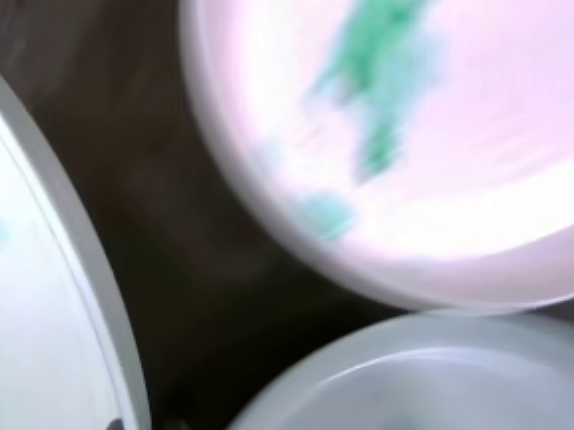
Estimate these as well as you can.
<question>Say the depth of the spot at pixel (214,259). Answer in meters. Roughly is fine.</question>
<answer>0.21 m</answer>
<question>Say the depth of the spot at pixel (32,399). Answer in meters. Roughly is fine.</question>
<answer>0.09 m</answer>
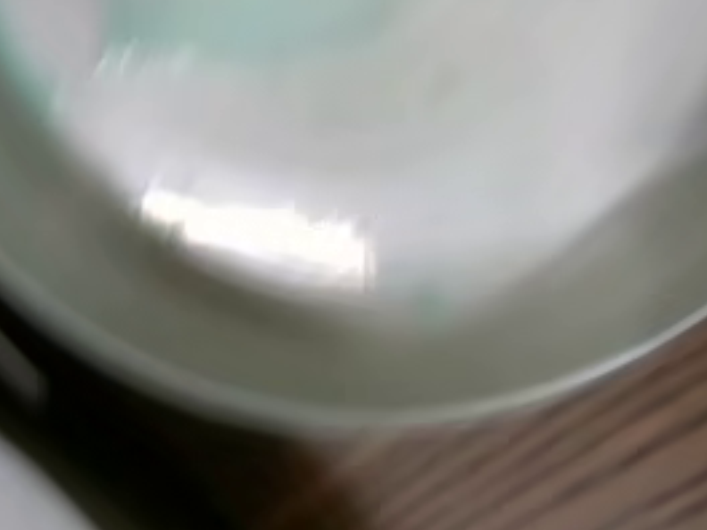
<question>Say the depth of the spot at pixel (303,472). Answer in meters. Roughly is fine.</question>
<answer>0.18 m</answer>
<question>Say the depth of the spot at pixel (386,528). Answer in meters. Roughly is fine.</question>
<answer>0.17 m</answer>
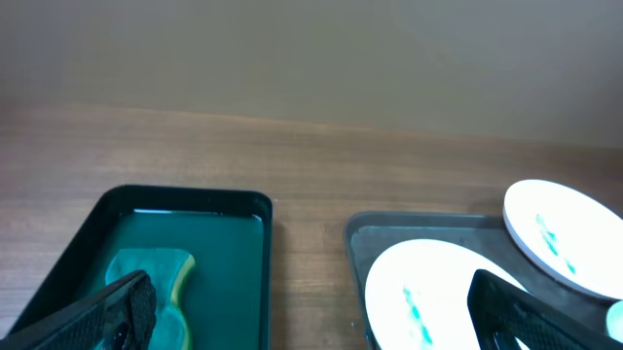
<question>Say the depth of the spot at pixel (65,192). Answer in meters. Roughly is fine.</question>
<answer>0.39 m</answer>
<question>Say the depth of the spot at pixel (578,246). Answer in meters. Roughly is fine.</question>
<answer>0.42 m</answer>
